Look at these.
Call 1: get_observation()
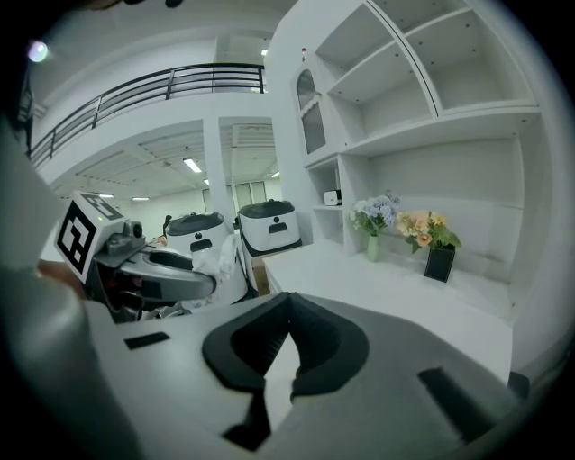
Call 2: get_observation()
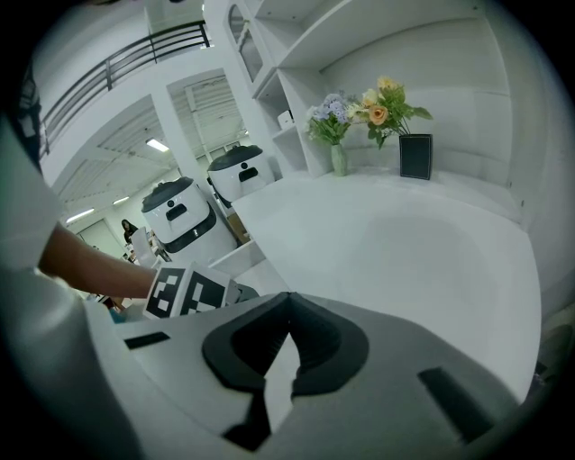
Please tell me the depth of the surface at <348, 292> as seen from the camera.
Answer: 0.5 ft
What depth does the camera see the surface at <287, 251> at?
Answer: 0.8 ft
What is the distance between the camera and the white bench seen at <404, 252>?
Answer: 0.5 ft
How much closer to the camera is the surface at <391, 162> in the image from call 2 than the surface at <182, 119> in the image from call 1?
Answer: 2.6 ft
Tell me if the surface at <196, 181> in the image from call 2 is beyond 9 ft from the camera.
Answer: no
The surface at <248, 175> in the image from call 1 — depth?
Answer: 12.9 ft
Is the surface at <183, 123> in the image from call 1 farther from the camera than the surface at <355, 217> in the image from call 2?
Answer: yes
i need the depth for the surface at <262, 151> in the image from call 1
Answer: 11.2 ft
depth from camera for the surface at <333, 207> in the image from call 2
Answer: 1.1 ft
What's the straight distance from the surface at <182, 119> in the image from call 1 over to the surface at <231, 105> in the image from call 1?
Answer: 2.3 ft
